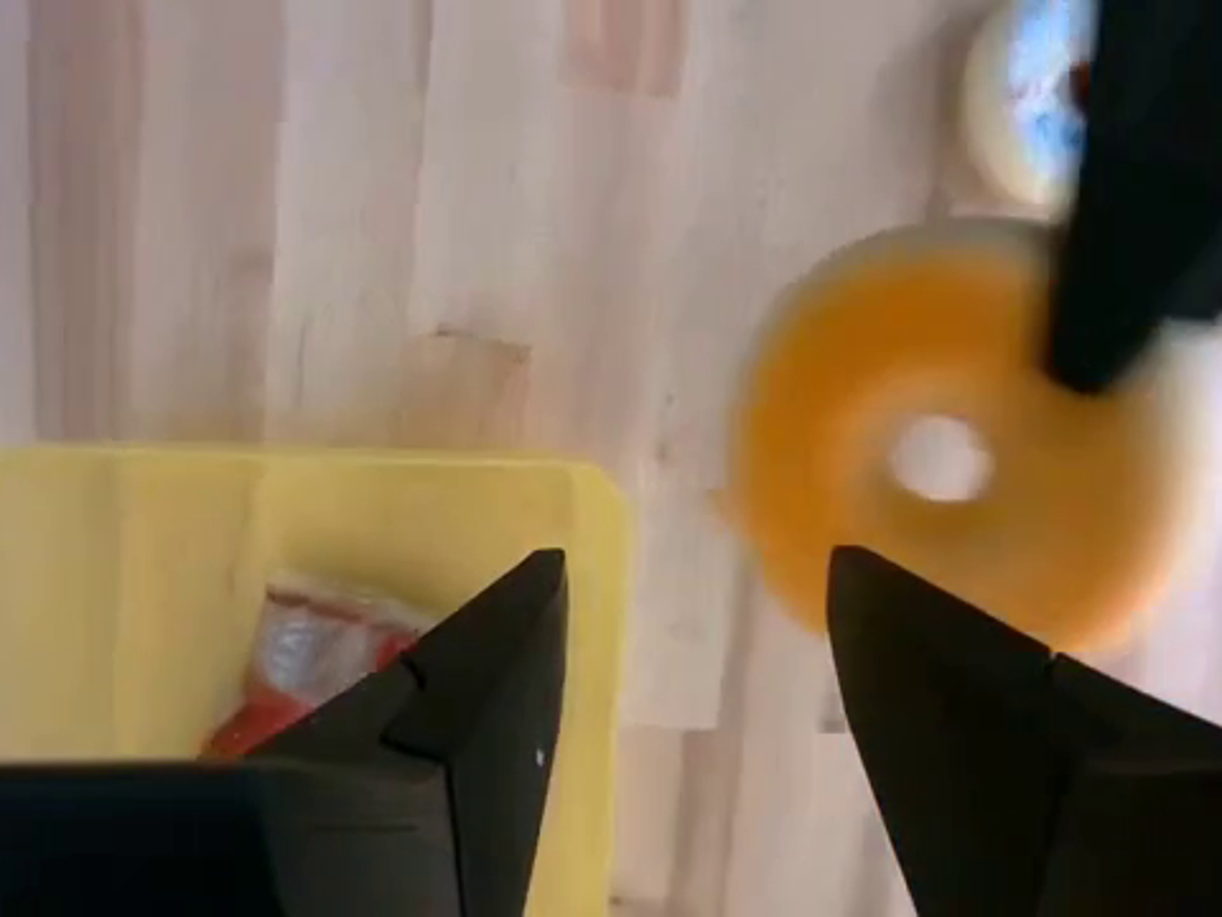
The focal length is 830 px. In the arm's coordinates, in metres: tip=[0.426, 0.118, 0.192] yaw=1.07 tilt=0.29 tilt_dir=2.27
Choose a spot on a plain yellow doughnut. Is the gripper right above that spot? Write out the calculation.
Plain yellow doughnut: pixel (899, 345)
Going straight down, the gripper lands at: (608, 451)
Gap right in the picture: about 0.035 m
Gap up in the picture: about 0.033 m
Picture right, in the arm's axes = (cos(yaw), sin(yaw)) = (cos(1.07), sin(1.07)) = (0.480, 0.877)
Picture up, in the arm's axes = (-sin(yaw), cos(yaw)) = (-0.877, 0.480)
Move = gap right * picture right + gap up * picture up = 0.035 * (0.480, 0.877) + 0.033 * (-0.877, 0.480) = (-0.012, 0.047) m
Goal = tip + move = (0.426, 0.118) + (-0.012, 0.047) = (0.414, 0.165) m
Distance to move = sqrt((-0.012)^2 + 0.047^2) = 0.049 m
Lined up (within 0.02 m)? 0.049 >= 0.02, so no
